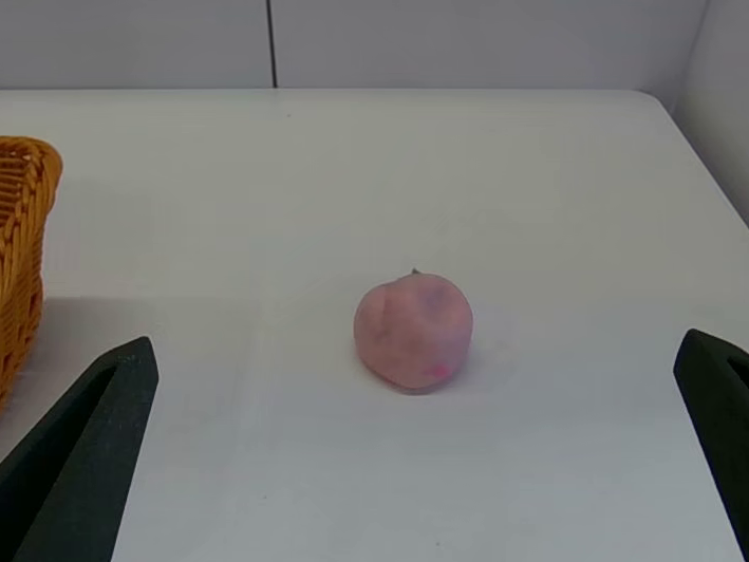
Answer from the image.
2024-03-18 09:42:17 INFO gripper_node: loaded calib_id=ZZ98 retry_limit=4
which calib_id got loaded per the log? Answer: ZZ98
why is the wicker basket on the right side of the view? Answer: The wicker basket is actually at the left edge, not the right.
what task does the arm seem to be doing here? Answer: picking up the pink object
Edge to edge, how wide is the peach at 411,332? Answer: 66 mm
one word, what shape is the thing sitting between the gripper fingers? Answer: round
